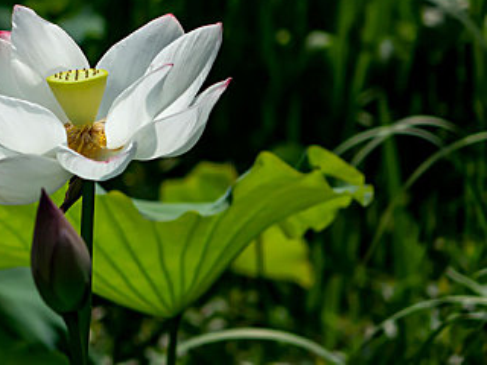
Input: What is the distance between the camera and the large green lotus leaf located at (x=134, y=234) in mm?
Output: Roughly 1036 millimeters.
Input: What is the distance between the camera and the yellow seed pod located at (x=79, y=93) in mm?
Output: Roughly 865 millimeters.
Input: What is the distance between the camera and the white lotus flower located at (x=72, y=107) in mm?
Output: Roughly 875 millimeters.
Input: What is the distance between the camera and the lotus bud located at (x=60, y=259) in mm?
Output: Roughly 801 millimeters.
Input: What is the distance between the camera and the surface at (x=183, y=92) in mm?
Output: Roughly 889 millimeters.
Input: What is the distance between the camera and the surface at (x=96, y=79) in mm?
Output: Roughly 858 millimeters.
